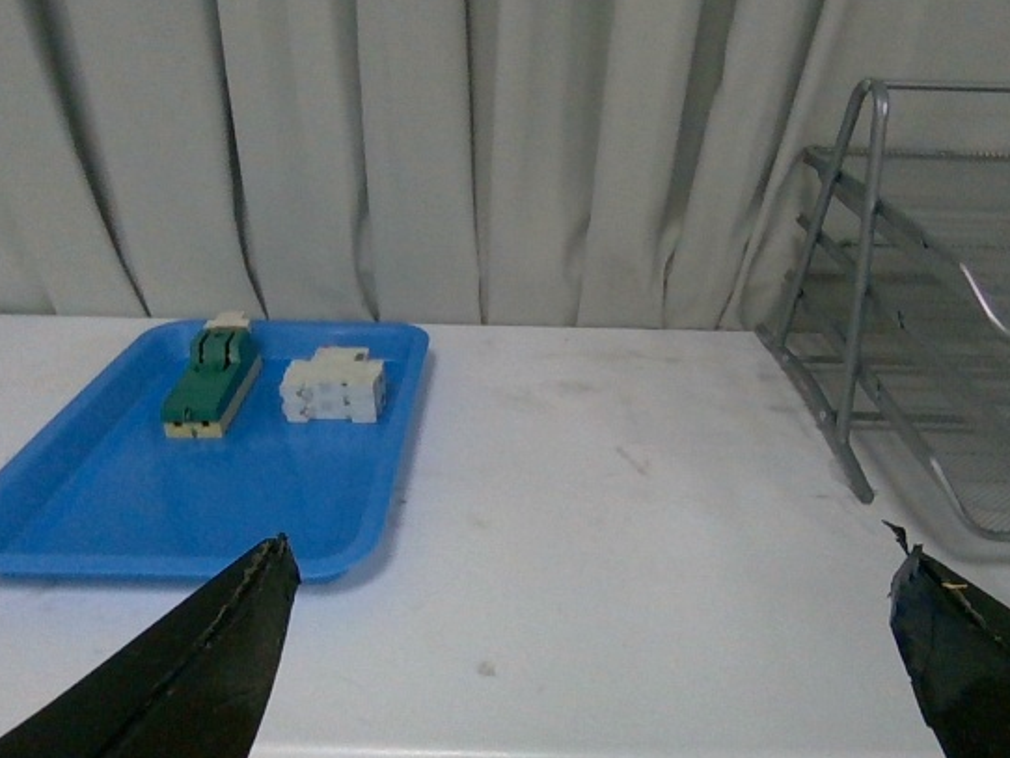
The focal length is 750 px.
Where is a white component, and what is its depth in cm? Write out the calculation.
Location: (334, 388)
Edge pixels: (280, 385), (384, 385)
Apparent size = 384 − 280 = 104 px
Real size ≈ 8.2 cm
Distance from the camera = focal length × real size ÷ apparent size = 750 × 8.2 ÷ 104 = 59.1 cm
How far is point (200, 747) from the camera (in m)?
0.077
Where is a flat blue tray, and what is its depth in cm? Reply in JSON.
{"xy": [110, 492], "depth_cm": 52.2}
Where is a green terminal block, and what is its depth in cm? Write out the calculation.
Location: (211, 380)
Edge pixels: (185, 369), (244, 397)
Apparent size = √((244 − 185)² + (397 − 369)²) = 65 px
Real size ≈ 5.4 cm
Distance from the camera = focal length × real size ÷ apparent size = 750 × 5.4 ÷ 65 = 62.3 cm
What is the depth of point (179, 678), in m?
0.072
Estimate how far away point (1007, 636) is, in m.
0.080
